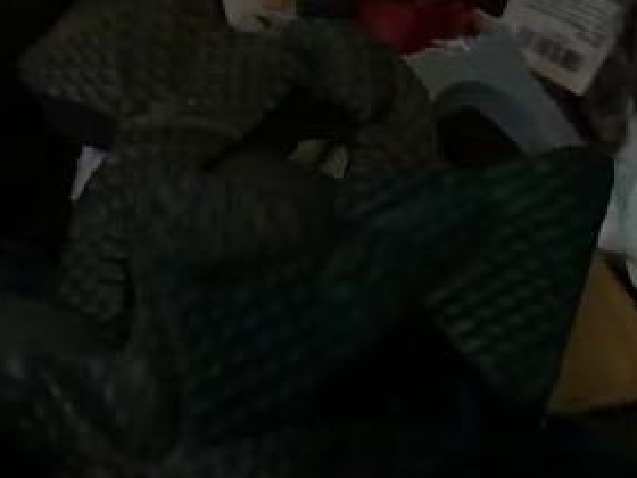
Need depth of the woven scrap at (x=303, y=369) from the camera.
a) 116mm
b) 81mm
b) 81mm
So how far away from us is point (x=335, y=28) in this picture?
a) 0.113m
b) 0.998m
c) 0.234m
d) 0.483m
a) 0.113m
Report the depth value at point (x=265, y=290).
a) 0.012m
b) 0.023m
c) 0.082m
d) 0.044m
c) 0.082m
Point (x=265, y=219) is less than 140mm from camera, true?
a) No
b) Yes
b) Yes
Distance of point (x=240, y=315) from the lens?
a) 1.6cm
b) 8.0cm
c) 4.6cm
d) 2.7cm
b) 8.0cm
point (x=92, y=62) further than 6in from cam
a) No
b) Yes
a) No
